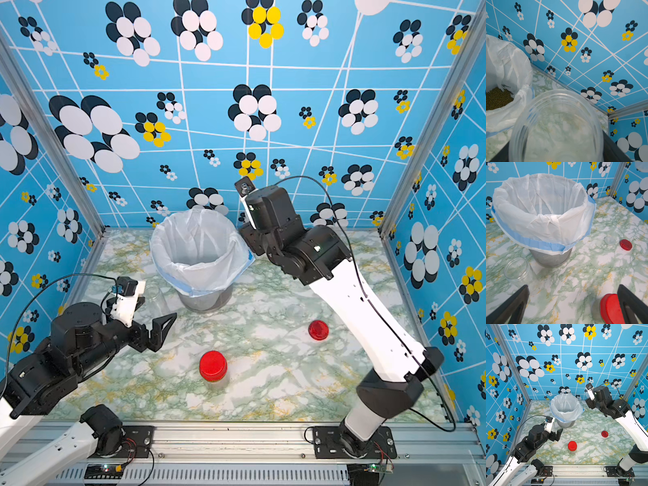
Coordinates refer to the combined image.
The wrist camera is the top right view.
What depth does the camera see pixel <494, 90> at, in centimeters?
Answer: I'd estimate 43.0 centimeters.
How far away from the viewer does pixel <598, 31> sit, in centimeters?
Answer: Its depth is about 41.0 centimeters.
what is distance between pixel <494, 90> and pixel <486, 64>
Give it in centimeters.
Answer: 17.3 centimeters or so.
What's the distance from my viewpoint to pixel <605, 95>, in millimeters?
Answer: 672 millimeters.
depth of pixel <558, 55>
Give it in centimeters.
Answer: Looks like 54.7 centimeters.
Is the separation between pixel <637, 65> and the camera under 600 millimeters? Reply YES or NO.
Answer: YES
